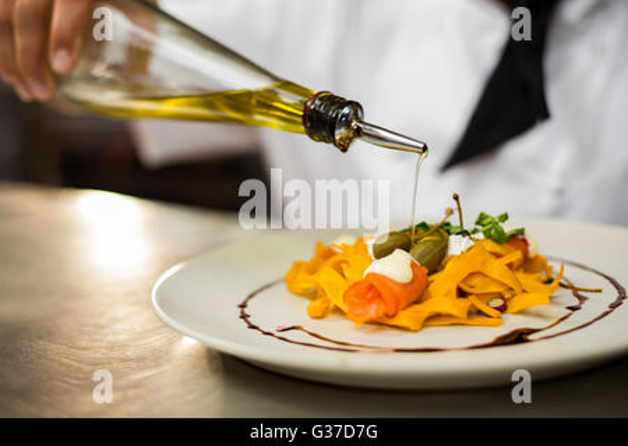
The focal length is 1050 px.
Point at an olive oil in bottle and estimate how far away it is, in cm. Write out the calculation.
Location: (218, 106)
Edge pixels: (84, 106), (313, 95)
Span in pixels = √((313 - 84)² + (106 - 95)²) = 229 px
Real span ≈ 14.1 cm
Depth = focal length · real span / span in pixels = 1050 · 14.1 / 229 = 64.7 cm
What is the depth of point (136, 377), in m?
0.51
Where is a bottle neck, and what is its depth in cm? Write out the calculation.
Location: (350, 126)
Edge pixels: (304, 110), (426, 152)
Span in pixels = √((426 - 304)² + (152 - 110)²) = 129 px
Real span ≈ 6.8 cm
Depth = focal length · real span / span in pixels = 1050 · 6.8 / 129 = 55.3 cm
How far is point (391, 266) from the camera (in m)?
0.51
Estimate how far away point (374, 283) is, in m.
0.51
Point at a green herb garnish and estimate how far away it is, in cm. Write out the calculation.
Location: (496, 227)
Edge pixels: (475, 223), (522, 234)
Span in pixels = √((522 - 475)² + (234 - 223)²) = 48 px
Real span ≈ 2.6 cm
Depth = focal length · real span / span in pixels = 1050 · 2.6 / 48 = 56.9 cm
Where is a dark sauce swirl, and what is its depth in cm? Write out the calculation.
Location: (498, 342)
Edge pixels: (250, 328), (621, 303)
Span in pixels = √((621 - 250)² + (328 - 303)²) = 372 px
Real span ≈ 16.9 cm
Depth = focal length · real span / span in pixels = 1050 · 16.9 / 372 = 47.7 cm
